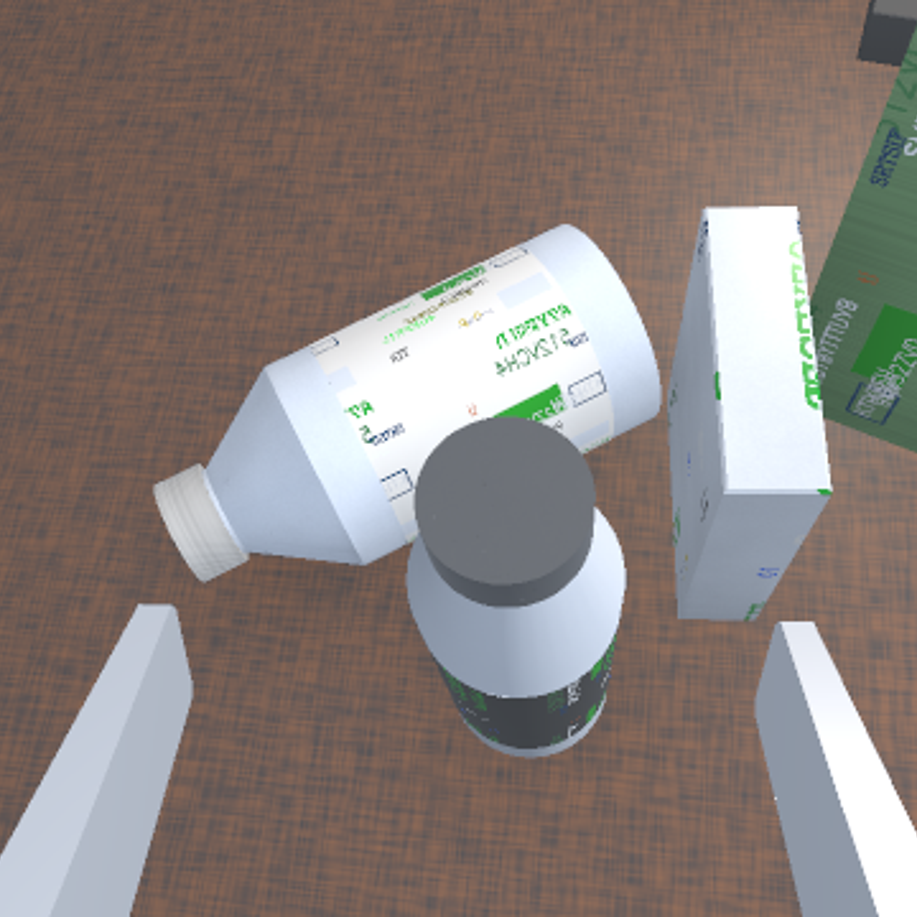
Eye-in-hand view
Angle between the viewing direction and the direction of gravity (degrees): 25
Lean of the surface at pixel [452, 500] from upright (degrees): 90
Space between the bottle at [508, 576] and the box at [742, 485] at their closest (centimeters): 2.3
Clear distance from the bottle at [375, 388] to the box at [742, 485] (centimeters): 0.5
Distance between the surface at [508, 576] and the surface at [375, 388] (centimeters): 10.8
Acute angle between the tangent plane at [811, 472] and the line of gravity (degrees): 89
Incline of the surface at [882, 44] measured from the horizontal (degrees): 90
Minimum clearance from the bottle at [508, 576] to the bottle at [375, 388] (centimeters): 2.1
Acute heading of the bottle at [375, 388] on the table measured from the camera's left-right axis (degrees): 27
